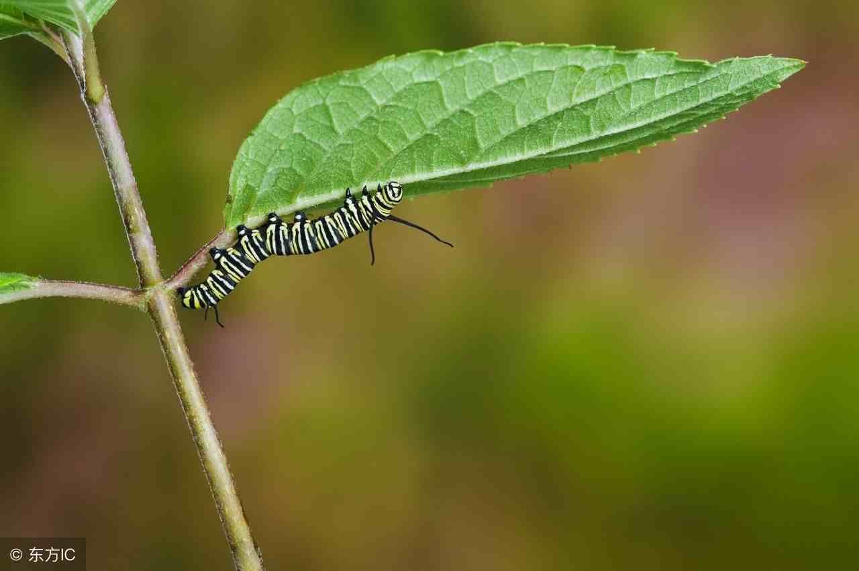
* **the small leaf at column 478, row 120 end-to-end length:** 0.091 m
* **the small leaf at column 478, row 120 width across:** 0.021 m
